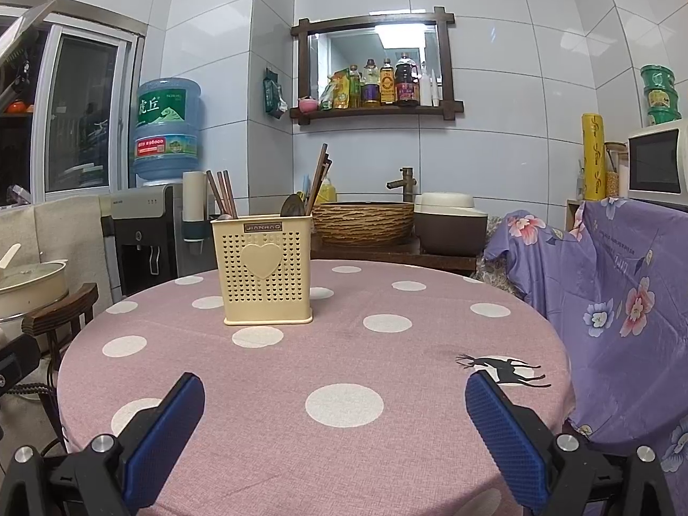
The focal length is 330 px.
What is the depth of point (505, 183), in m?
1.245
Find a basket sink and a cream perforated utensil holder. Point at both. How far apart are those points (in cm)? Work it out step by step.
Basket sink: at (363, 221), depth ≈ 104.2 cm
Cream perforated utensil holder: at (263, 269), depth ≈ 45.4 cm
Difference across the image ≈ 26.3 cm
Depth difference = 104.2 − 45.4 = 58.8 cm
Straight-line distance = √(difference across the image² + depth difference²) = √(26.3² + 58.8²) = 64.4 cm
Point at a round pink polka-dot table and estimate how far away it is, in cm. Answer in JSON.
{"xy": [334, 341], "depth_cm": 42.2}
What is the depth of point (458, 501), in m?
0.172
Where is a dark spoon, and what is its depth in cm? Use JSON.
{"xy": [290, 204], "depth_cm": 48.3}
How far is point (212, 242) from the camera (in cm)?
122.0
